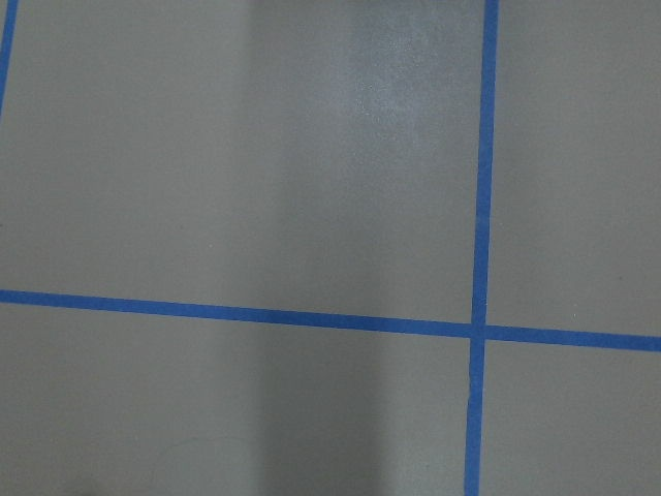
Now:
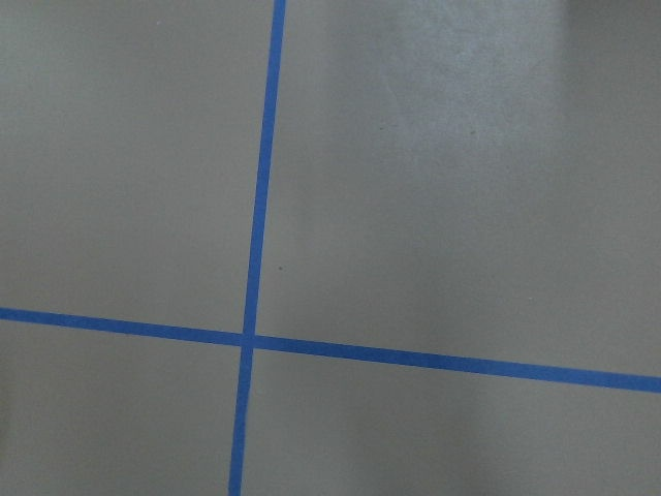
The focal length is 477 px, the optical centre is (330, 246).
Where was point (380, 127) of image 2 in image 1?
[96, 94]
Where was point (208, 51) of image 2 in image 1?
out of view
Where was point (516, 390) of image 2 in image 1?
[199, 330]
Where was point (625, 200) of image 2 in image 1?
[295, 159]
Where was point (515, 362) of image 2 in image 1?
[200, 304]
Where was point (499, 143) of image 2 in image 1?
[195, 108]
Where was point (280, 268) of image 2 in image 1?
[2, 224]
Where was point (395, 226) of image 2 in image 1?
[103, 184]
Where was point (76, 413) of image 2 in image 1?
out of view
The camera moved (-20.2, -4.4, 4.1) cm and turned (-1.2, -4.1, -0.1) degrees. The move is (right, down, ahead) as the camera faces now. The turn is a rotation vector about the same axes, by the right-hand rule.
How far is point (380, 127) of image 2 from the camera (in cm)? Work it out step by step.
Match in image 1: (96, 94)
Lens distortion: small
Corrected for the turn = (96, 94) rotated by (1.2, 4.1, 0.1) degrees = (136, 88)
Disparity in x = 136 - 380 = -244 px
Pixels from centre = 136 - 330 = -194 px
Depth = (focal length * move right - pixels from centre * move ahead) / disparity = (477 * (-20.2) - (-194) * 4.1) / (-244) = (-9635.4 - (-795.4)) / (-244) = -8840 / (-244) = 36.2 cm
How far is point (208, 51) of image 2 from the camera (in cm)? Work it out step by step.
Match in image 1: out of view, so can't triangulate
Depth ~ 39.3 cm
